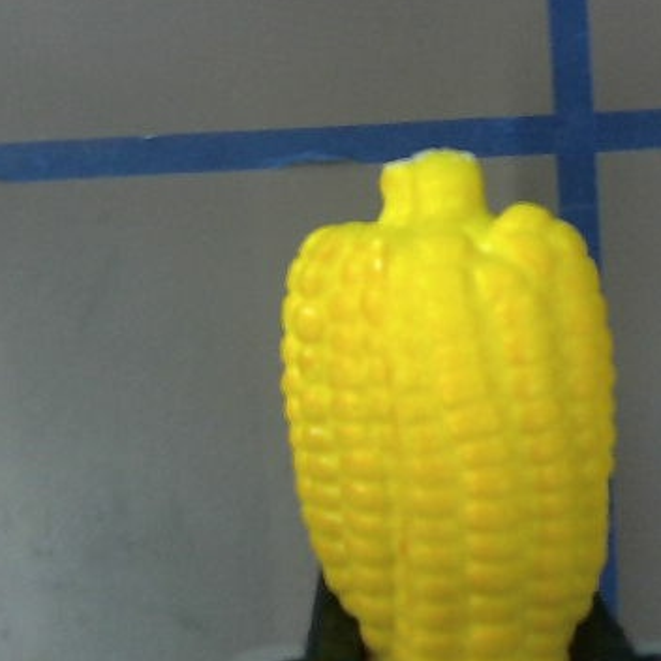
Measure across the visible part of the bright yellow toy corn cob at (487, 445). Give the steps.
Actual span ≈ 4.8 cm
Edges: (292, 445), (611, 445)
Apparent span = 611 - 292 = 319 px
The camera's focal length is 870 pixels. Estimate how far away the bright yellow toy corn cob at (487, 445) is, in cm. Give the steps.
Depth = focal length · actual span / apparent span = 870 · 4.8 / 319 = 13.1 cm
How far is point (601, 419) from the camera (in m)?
0.129
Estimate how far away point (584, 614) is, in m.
0.131
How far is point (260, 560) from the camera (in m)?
0.228
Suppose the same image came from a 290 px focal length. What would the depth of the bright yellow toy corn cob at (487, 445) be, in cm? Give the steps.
Depth = focal length · actual span / apparent span = 290 · 4.8 / 319 = 4.4 cm
